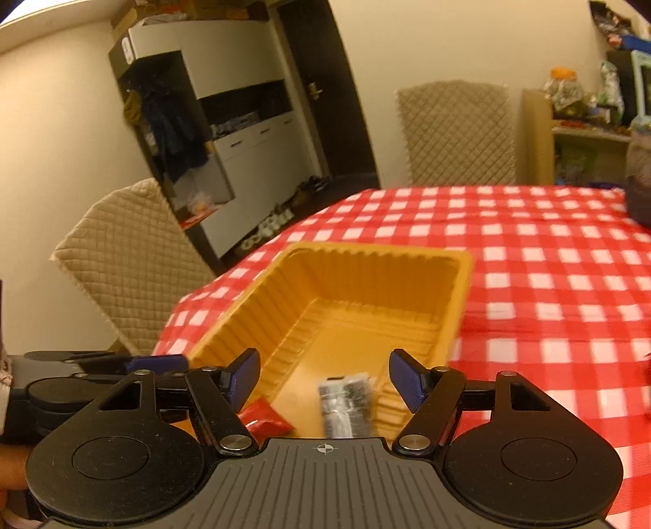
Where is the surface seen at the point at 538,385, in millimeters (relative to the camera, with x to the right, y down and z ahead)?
(178, 88, 197)

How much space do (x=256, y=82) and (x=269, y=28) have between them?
79.1 centimetres

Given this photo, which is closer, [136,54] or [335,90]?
[136,54]

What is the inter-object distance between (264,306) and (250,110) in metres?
2.76

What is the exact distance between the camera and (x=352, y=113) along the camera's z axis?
2.72 meters

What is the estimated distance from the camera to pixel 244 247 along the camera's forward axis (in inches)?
89.74

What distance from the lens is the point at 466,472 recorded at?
0.04m

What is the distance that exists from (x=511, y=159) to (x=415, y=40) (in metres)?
0.64

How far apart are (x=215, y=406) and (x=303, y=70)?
338.7 centimetres

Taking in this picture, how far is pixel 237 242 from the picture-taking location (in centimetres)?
229.4

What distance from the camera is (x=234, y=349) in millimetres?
285

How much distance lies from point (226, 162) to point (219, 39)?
1135 mm

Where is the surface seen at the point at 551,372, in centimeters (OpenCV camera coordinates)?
(19.5, 7.9, 20.0)

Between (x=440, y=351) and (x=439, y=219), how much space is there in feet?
1.05

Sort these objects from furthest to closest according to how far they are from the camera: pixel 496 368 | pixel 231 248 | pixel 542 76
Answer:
pixel 231 248
pixel 542 76
pixel 496 368

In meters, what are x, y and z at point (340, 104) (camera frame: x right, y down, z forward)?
(0.152, -1.788, 2.712)

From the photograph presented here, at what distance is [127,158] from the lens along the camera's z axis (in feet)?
5.58

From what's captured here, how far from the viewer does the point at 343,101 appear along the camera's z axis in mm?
2677

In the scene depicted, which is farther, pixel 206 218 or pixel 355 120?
pixel 355 120

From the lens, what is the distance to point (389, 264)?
0.995ft

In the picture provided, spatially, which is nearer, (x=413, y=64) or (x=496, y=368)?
(x=496, y=368)

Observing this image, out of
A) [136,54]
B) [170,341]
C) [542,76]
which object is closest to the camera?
[170,341]

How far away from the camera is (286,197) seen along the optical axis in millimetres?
2780
